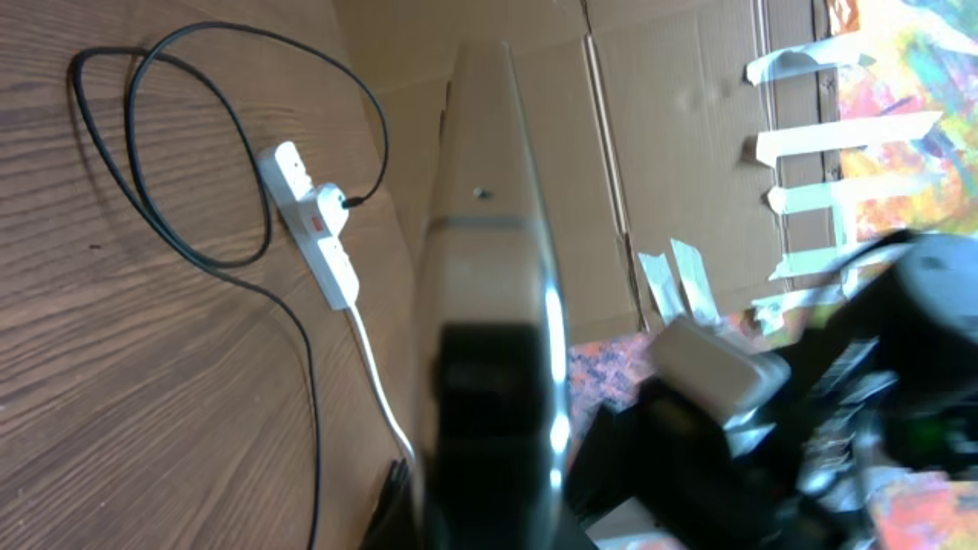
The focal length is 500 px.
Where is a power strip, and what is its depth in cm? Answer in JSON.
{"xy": [310, 207], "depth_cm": 52.9}
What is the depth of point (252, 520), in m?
0.389
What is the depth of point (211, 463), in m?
0.361
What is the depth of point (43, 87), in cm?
29.8
